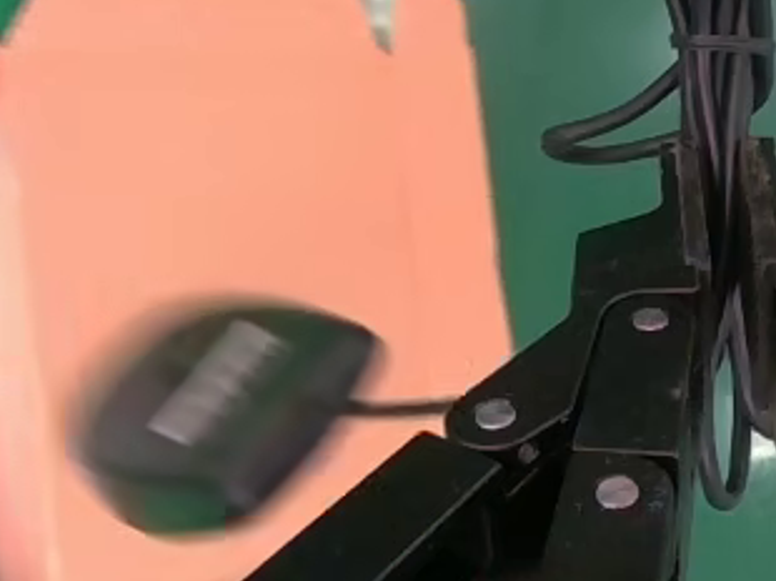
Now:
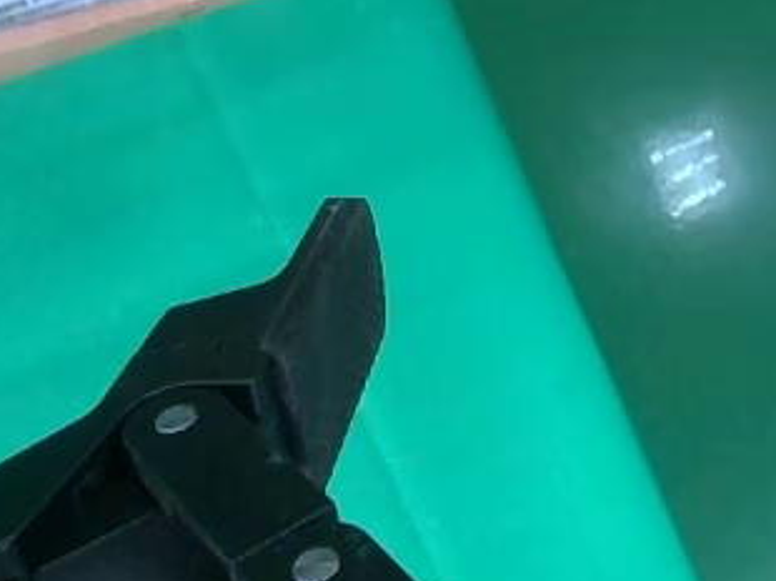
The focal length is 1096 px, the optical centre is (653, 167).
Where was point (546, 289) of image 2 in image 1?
out of view
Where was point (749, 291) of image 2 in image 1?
out of view
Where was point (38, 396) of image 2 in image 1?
out of view
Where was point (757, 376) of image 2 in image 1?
out of view
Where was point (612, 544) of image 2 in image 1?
out of view
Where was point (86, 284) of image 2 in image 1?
out of view
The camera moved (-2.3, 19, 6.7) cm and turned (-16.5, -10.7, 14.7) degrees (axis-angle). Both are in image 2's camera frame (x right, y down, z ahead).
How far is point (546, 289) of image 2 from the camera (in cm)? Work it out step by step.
Same point in image 1: out of view, so can't triangulate
Depth ≈ 48.0 cm
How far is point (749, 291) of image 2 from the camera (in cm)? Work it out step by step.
Same point in image 1: out of view, so can't triangulate
Depth ≈ 54.2 cm
